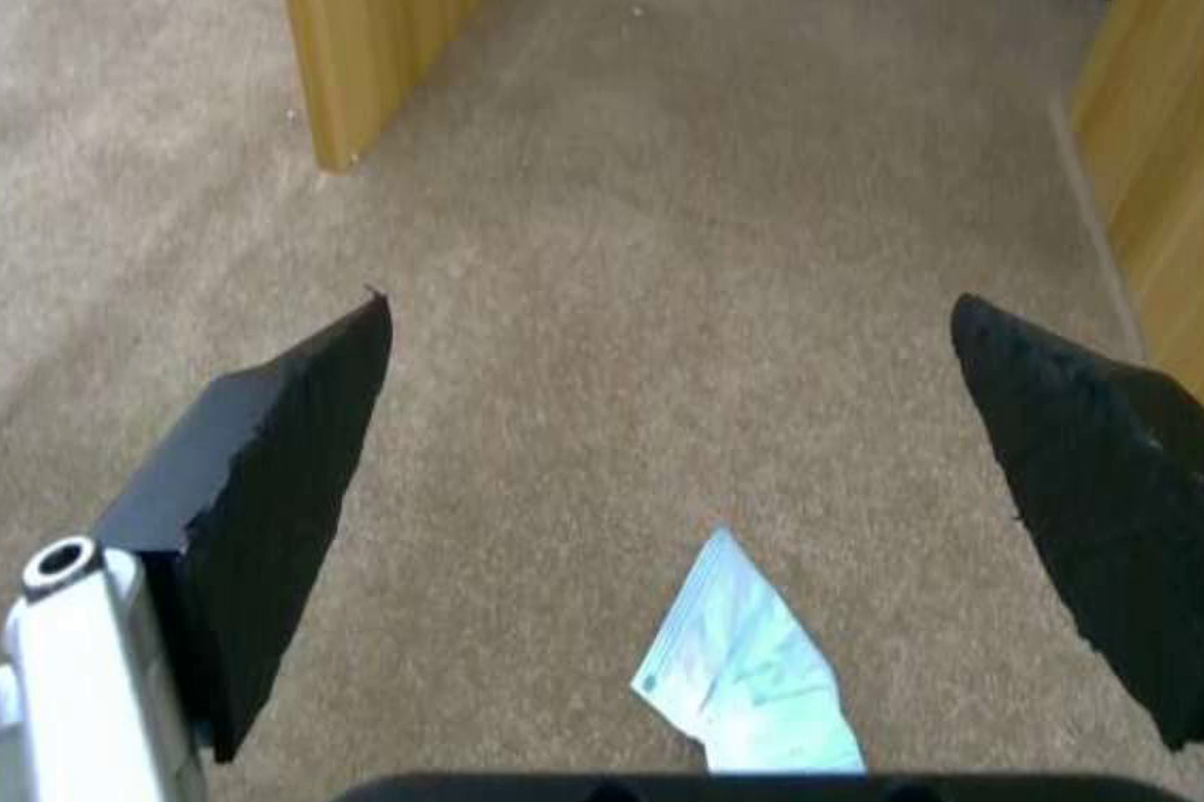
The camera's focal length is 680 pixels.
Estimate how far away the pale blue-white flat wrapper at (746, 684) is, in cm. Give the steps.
Physical span ≈ 7.8 cm
Edges: (685, 735), (808, 635)
Apparent span = √((808 - 685)² + (735 - 635)²) = 159 px
Distance = focal length × physical span / apparent span = 680 × 7.8 / 159 = 33.4 cm
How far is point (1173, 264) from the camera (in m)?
0.516
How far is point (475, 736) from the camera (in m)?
0.344
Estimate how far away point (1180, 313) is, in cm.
50.0
